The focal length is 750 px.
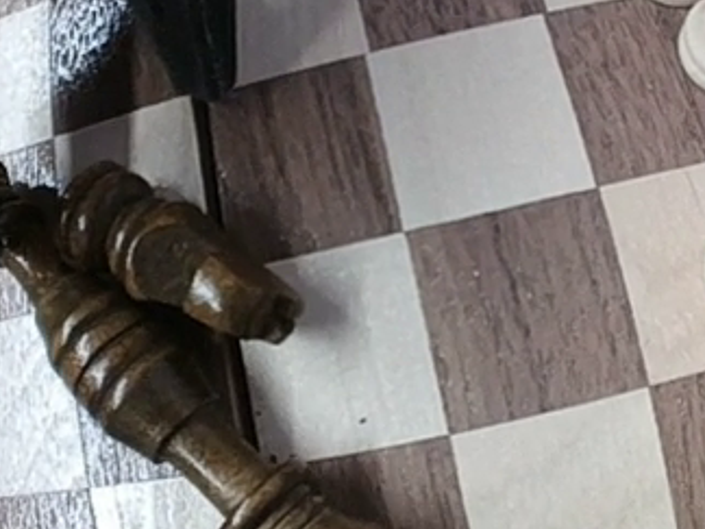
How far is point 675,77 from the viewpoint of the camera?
109 mm

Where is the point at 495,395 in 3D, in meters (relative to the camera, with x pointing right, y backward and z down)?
(0.020, -0.105, 0.019)

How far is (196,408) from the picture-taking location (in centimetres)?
9.8

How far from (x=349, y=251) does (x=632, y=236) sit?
4.3 cm

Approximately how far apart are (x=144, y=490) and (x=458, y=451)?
4.9 centimetres

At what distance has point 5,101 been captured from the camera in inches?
5.12

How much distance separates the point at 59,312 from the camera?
4.01 inches

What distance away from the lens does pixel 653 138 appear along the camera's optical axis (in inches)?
4.25

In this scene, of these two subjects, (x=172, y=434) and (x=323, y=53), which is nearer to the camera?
(x=172, y=434)

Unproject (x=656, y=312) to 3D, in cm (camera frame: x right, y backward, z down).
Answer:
(4.4, -10.3, 0.7)

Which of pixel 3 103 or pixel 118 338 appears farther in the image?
pixel 3 103

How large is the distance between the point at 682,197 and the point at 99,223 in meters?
0.087

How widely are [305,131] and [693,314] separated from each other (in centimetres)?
6.6

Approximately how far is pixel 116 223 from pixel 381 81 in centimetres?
4.7

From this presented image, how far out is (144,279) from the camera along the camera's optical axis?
0.100 meters

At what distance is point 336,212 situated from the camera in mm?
114

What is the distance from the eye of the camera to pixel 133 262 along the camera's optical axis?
0.100 m

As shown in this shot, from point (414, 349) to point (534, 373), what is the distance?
1.8 cm

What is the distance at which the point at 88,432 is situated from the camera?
11.5 cm

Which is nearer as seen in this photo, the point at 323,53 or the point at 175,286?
the point at 175,286

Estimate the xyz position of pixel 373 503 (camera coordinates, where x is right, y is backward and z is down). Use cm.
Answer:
(0.3, -10.5, 3.5)
